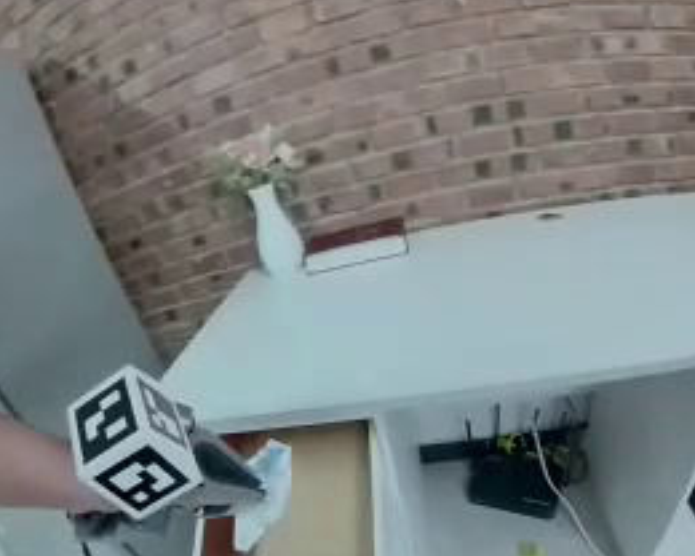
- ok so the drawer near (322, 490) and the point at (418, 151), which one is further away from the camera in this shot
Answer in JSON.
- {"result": "point at (418, 151)"}
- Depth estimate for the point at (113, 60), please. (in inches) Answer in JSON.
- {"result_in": 36.2}
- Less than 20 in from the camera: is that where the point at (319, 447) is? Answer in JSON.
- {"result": false}
